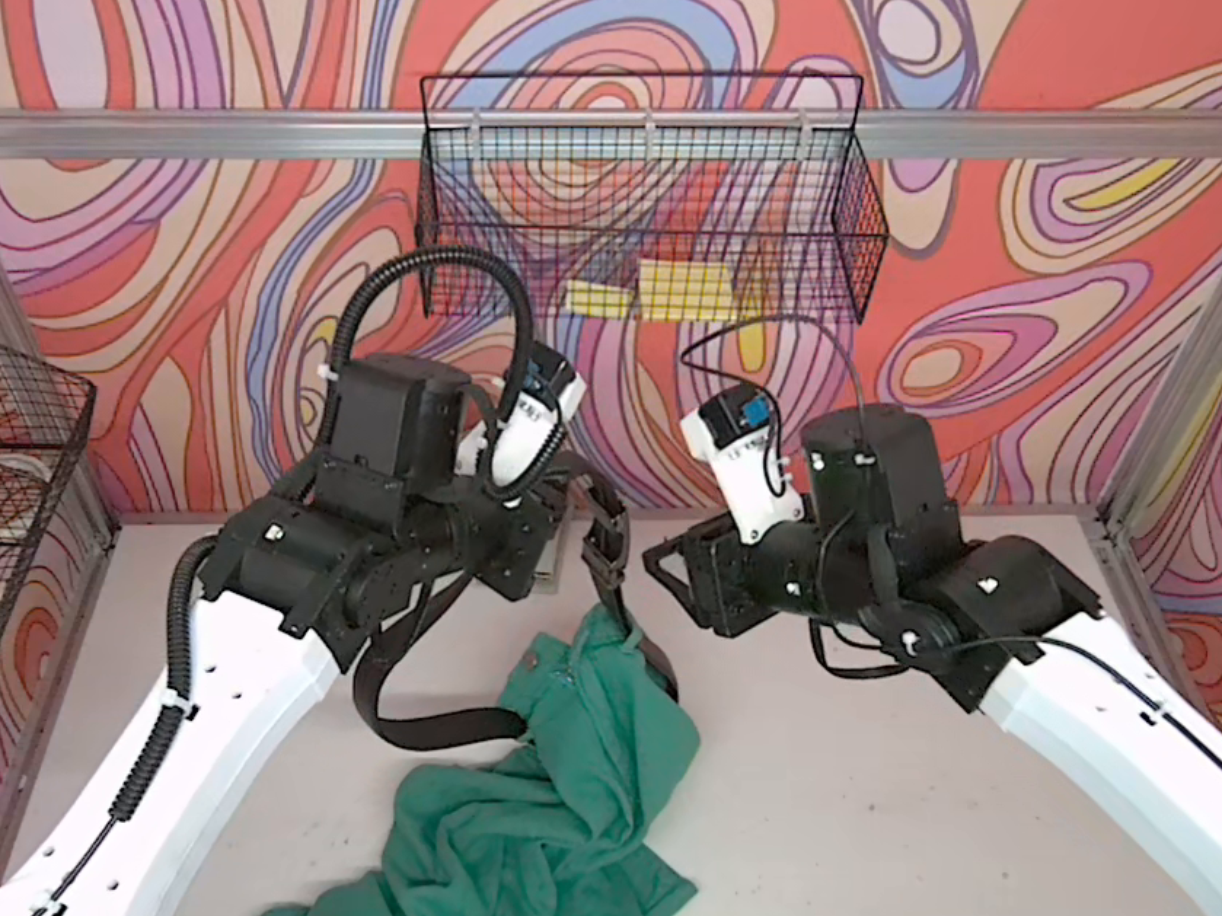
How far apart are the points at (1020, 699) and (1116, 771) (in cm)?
5.2
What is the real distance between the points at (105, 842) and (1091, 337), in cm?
106.0
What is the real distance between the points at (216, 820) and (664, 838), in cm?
54.8
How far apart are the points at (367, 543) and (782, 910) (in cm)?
58.3
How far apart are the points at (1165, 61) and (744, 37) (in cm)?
36.1
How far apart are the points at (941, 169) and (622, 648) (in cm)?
53.7
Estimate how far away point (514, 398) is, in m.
0.611
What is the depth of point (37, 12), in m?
0.852
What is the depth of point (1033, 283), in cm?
106.1
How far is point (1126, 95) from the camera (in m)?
0.923
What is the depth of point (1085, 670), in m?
0.502
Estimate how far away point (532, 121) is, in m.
0.906
